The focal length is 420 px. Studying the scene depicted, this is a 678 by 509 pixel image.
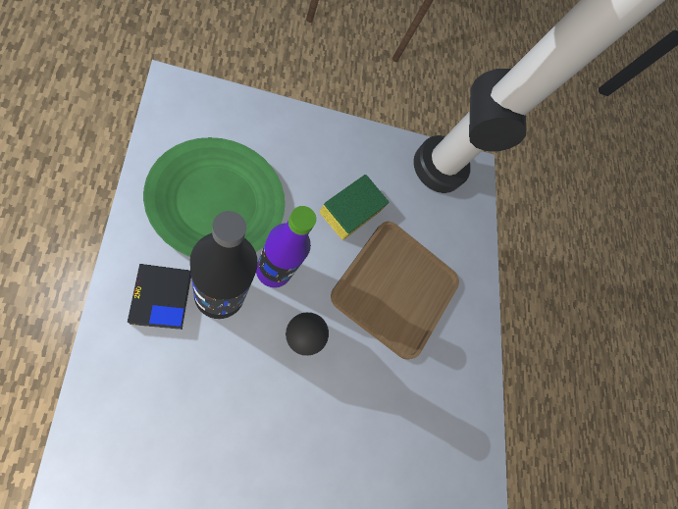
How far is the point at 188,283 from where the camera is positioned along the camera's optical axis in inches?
24.64

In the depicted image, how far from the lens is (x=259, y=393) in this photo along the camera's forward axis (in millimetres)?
632

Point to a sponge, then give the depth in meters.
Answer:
(353, 206), 0.732 meters

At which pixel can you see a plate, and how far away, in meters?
(210, 190), 0.701 meters

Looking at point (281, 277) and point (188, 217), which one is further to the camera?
point (188, 217)

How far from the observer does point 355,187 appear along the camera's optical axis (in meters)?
0.744

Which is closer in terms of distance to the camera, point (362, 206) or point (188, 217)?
point (188, 217)

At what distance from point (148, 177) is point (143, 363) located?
28.4 cm

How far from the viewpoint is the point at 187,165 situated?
2.291 ft

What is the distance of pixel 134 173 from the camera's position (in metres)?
0.678

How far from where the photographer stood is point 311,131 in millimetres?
798

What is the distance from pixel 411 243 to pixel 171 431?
49.9 centimetres

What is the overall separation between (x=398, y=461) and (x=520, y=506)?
99.0 cm

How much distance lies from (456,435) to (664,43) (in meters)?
2.048

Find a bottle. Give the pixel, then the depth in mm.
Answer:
[286,248], 537 mm

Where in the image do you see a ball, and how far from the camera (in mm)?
(307, 333), 614 mm

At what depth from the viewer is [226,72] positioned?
4.969 ft

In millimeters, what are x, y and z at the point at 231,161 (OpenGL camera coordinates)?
(-184, 159, -722)

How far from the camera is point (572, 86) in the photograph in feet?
6.792

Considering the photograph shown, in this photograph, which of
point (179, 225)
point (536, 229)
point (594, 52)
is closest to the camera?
point (594, 52)

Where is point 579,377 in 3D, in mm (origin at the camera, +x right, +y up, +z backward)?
(921, -470, -1571)
